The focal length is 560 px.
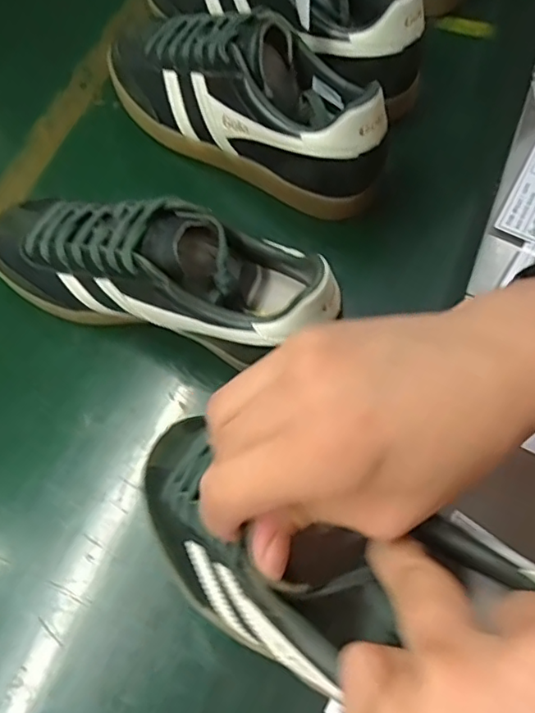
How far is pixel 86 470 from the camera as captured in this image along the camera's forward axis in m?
0.383

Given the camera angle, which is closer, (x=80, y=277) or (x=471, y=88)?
(x=80, y=277)

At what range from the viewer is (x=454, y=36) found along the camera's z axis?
53.2 cm

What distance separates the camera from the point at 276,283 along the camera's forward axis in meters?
0.401

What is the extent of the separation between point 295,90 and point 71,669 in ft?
1.416

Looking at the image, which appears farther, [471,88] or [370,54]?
[471,88]

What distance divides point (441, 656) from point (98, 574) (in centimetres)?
28.0

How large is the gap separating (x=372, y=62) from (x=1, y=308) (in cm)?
34.6

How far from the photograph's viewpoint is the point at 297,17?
43.2cm

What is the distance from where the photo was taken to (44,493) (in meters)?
0.379

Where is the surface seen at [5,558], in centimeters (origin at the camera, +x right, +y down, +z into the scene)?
(-17.1, 13.2, 36.5)

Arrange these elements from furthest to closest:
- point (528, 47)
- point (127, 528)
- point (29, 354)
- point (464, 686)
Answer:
point (528, 47) > point (29, 354) > point (127, 528) > point (464, 686)

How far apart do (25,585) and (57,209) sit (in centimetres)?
25.6

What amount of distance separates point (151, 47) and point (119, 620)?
436 millimetres

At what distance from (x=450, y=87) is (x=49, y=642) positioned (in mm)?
551

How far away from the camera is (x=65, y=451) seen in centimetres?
38.9

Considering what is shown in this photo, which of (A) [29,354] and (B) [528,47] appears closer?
(A) [29,354]

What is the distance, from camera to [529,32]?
19.95 inches

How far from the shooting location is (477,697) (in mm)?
121

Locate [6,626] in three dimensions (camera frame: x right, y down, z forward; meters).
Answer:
(-0.164, 0.169, 0.350)

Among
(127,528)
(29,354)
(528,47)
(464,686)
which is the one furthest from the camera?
(528,47)

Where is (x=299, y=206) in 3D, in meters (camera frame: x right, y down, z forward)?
(0.026, -0.123, 0.457)

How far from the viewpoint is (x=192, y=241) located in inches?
14.19
